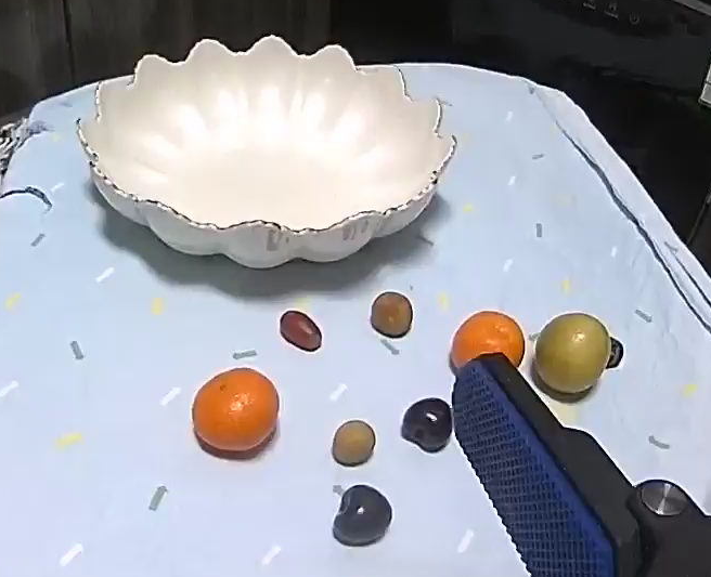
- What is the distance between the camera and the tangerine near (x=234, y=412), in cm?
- 33.0 centimeters
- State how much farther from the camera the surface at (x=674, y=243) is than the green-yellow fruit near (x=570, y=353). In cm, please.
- 13.8 centimeters
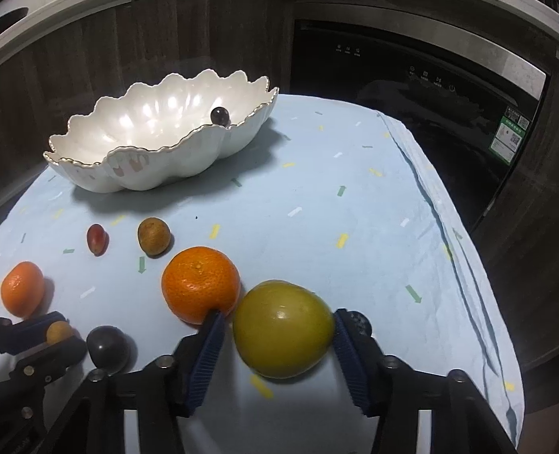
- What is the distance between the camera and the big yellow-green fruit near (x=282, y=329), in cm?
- 9.2 centimeters
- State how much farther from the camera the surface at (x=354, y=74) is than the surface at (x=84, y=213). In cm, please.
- 25.4 centimeters
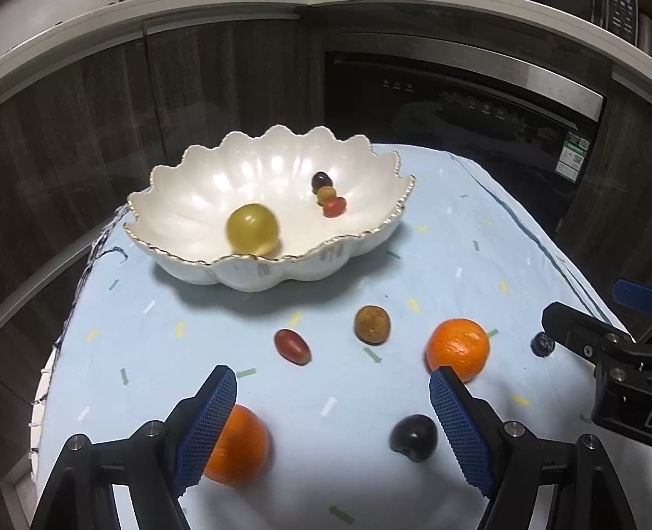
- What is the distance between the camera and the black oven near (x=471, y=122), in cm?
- 46.1 centimeters
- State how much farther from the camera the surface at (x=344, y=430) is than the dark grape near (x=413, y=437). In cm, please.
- 2.3 centimeters
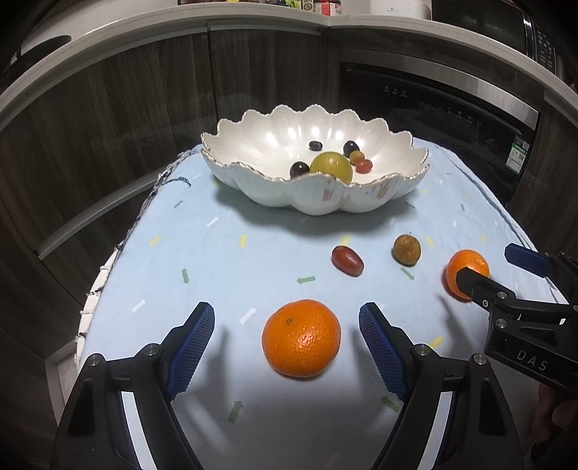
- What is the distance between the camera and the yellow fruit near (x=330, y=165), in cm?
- 21.6 centimeters
